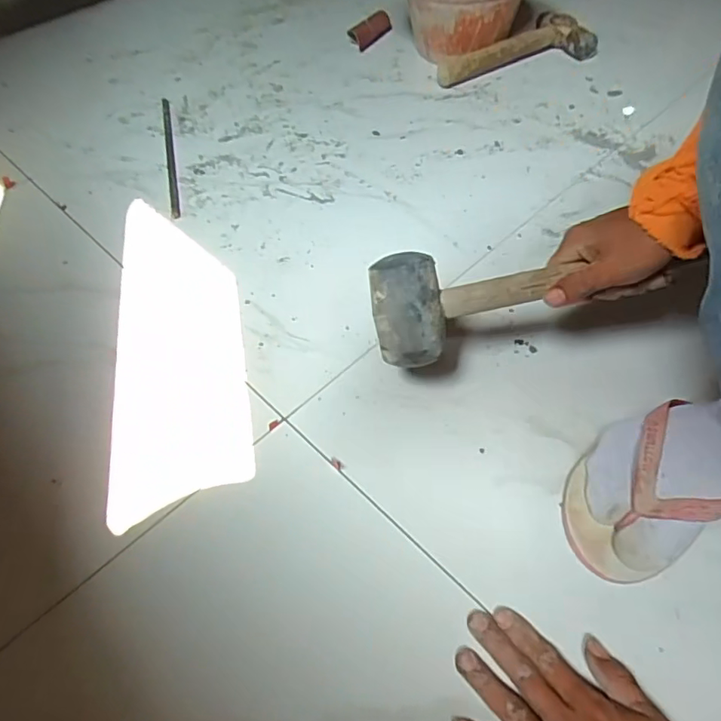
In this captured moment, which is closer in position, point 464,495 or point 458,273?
point 464,495

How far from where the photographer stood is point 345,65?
38.47 inches

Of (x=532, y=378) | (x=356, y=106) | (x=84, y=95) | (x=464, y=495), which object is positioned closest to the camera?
(x=464, y=495)

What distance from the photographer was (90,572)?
43.1 cm

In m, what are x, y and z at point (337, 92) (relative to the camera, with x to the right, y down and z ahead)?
(-0.039, -0.460, 0.905)

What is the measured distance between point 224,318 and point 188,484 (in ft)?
0.646

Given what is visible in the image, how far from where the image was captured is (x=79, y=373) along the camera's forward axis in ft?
1.860

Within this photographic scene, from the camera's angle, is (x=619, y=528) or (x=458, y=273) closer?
(x=619, y=528)

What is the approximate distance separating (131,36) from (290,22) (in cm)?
34.3

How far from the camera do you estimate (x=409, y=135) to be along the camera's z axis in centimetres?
80.6

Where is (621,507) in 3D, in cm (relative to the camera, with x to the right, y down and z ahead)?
(20.1, 11.3, 40.5)

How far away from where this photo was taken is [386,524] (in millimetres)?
442

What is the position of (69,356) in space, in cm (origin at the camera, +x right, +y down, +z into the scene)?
(-32.2, -0.5, 58.3)

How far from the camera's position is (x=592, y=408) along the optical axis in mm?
497

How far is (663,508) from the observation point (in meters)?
0.390

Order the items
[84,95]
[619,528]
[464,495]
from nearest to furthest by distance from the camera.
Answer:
1. [619,528]
2. [464,495]
3. [84,95]

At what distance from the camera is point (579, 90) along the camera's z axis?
0.862 meters

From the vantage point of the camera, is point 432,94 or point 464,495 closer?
point 464,495

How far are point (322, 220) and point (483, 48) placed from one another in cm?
48.2

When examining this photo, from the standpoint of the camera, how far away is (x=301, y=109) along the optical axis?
874 mm

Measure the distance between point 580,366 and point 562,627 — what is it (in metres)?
0.245

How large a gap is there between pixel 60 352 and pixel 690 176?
0.618m
